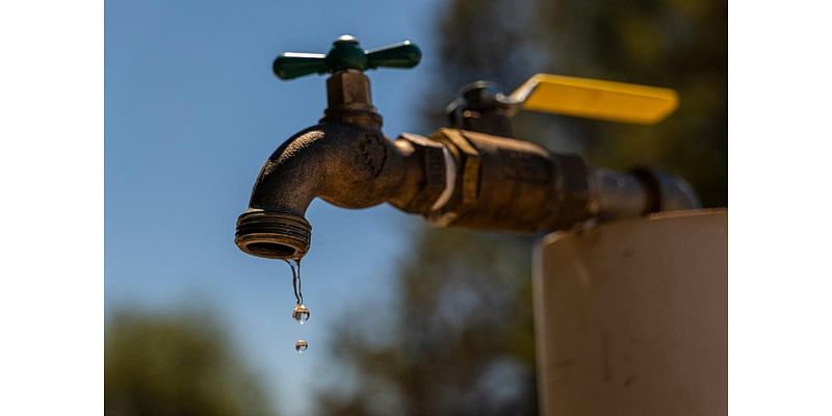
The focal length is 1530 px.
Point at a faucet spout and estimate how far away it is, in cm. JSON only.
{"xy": [334, 182], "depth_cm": 61.6}
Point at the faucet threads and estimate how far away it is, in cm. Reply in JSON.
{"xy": [273, 234], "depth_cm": 56.3}
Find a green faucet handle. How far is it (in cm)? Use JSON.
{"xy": [346, 58], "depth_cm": 64.1}
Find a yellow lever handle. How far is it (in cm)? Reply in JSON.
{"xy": [597, 99], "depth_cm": 75.4}
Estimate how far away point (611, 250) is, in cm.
69.9
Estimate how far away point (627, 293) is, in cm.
68.7
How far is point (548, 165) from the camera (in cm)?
70.3
